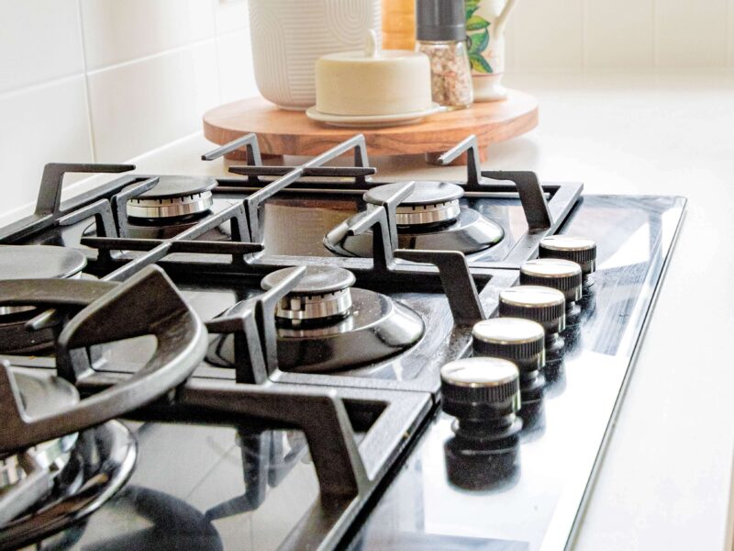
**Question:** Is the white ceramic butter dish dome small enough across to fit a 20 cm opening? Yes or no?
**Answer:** Yes.

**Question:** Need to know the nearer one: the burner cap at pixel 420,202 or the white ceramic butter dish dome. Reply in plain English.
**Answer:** Between the burner cap at pixel 420,202 and the white ceramic butter dish dome, the one more in the foreground is the burner cap.

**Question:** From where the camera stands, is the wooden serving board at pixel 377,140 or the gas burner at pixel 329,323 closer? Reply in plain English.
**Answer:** Of the gas burner at pixel 329,323 and the wooden serving board at pixel 377,140, the one nearer the lens is the gas burner.

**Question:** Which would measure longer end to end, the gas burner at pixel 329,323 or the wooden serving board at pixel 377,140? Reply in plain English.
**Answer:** Of the gas burner at pixel 329,323 and the wooden serving board at pixel 377,140, the object with the longer maximum extent is the wooden serving board.

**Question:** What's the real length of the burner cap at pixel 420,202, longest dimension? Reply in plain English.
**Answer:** A ruler laid along the burner cap at pixel 420,202 would read about 7 cm.

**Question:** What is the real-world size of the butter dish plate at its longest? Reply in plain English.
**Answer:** End to end, the butter dish plate spans about 13 cm.

